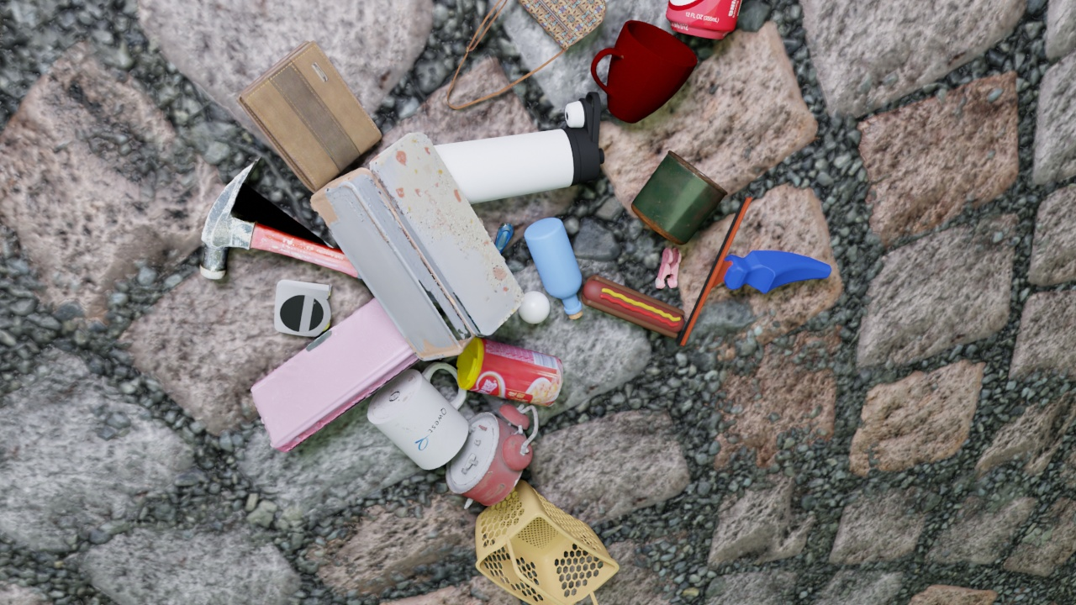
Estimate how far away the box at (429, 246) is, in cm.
79.8
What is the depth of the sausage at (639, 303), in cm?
98.8
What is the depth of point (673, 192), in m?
0.88
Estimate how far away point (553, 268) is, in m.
0.91
